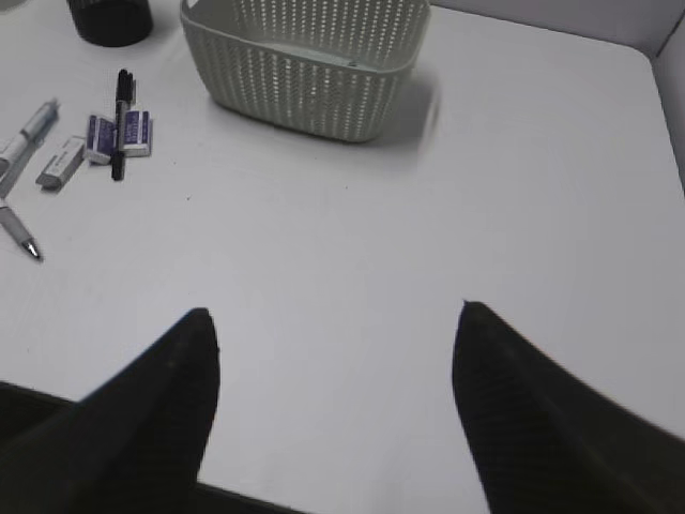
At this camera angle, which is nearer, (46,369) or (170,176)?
(46,369)

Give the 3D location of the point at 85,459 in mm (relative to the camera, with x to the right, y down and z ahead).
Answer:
(-32, 27, 65)

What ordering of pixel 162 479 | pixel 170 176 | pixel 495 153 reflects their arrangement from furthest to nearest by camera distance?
pixel 495 153
pixel 170 176
pixel 162 479

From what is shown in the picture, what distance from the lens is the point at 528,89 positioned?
565 mm

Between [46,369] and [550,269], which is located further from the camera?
[550,269]

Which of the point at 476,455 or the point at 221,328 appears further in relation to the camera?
the point at 221,328

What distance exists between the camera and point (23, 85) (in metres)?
0.49

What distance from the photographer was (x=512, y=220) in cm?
45.0

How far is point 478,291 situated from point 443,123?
0.634 feet

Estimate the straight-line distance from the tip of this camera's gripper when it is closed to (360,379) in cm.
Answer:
24.0

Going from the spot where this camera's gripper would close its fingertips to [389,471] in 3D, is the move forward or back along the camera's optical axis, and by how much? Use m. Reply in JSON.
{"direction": "forward", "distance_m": 0.198}

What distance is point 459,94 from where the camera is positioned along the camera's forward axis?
1.800 feet

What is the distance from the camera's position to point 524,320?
392mm

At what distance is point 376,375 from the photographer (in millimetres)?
354

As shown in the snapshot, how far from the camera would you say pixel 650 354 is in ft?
1.27

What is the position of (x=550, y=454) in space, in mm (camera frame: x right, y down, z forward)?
(29, 31, 75)

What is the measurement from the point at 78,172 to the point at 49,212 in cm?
4.4

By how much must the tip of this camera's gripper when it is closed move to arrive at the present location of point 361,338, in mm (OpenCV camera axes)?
(12, 46, 248)

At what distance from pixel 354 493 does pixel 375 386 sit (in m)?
0.07

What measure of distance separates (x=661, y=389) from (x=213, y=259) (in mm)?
334

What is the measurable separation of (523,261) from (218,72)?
301mm

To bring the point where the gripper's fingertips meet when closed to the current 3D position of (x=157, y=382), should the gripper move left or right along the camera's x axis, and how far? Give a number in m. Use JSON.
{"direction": "left", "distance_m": 0.029}

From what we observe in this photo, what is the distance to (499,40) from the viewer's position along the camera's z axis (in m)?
0.62

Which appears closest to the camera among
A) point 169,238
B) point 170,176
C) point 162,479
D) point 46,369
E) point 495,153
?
point 162,479

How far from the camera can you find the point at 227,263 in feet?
1.29

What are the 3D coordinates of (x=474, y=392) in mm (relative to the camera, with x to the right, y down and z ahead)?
(26, 32, 108)

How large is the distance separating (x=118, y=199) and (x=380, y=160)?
22.4cm
